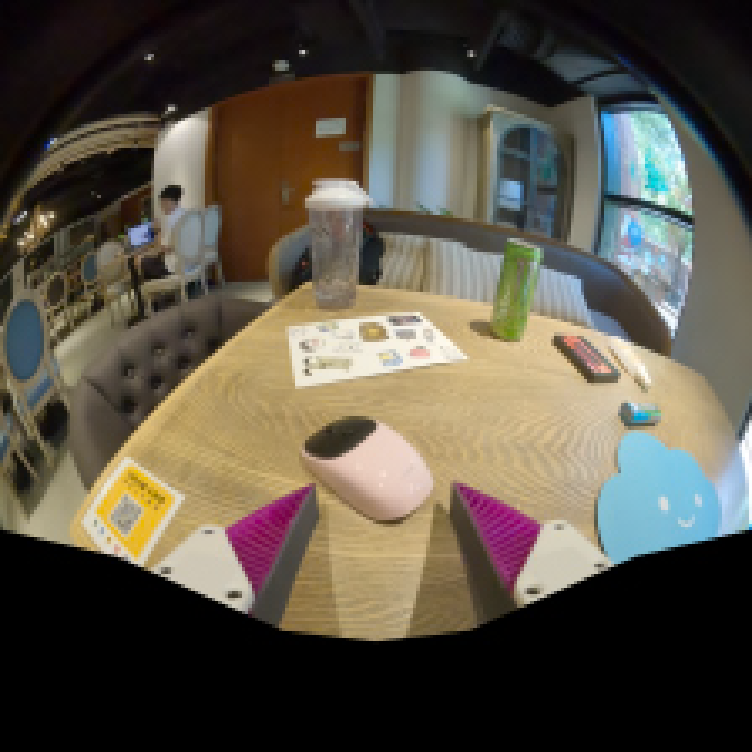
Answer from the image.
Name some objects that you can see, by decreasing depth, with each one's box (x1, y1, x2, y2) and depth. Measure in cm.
white chair: [205, 205, 225, 285], 232.9 cm
white chair: [141, 212, 208, 316], 188.2 cm
striped cushion: [379, 232, 426, 292], 126.7 cm
striped cushion: [423, 238, 594, 329], 112.1 cm
clear plastic bottle: [306, 178, 373, 309], 38.2 cm
white sticker sheet: [289, 312, 467, 389], 37.9 cm
green can: [490, 238, 544, 342], 35.5 cm
black and red box: [554, 336, 621, 383], 35.3 cm
pink computer mouse: [302, 416, 433, 520], 20.0 cm

